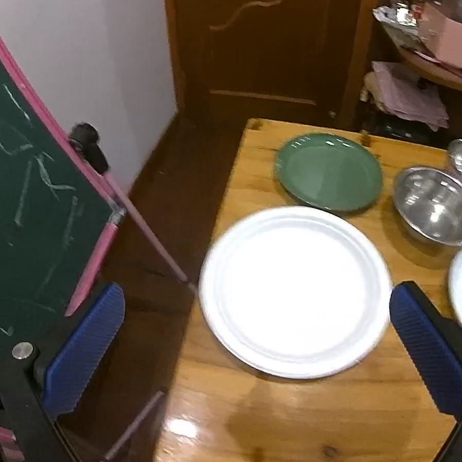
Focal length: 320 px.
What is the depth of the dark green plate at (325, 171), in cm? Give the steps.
Real size ≈ 17.6 cm
Edges: (276, 158), (382, 186)
Size in the image = sqrt((382 - 276)^2 + (186 - 158)^2) = 110 px
Distance from the camera = focal length * real size / size in the image = 320 * 17.6 / 110 = 51.2 cm
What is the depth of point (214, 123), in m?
1.707
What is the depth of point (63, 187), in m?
0.480
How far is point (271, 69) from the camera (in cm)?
143.3
